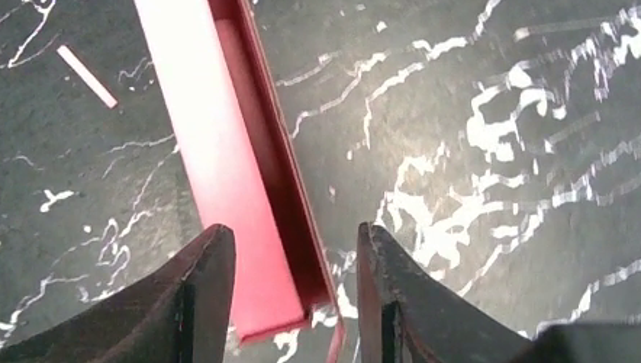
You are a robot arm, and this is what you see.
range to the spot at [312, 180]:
28.3 centimeters
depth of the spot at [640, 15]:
27.9 centimeters
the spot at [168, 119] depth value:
28.2 centimeters
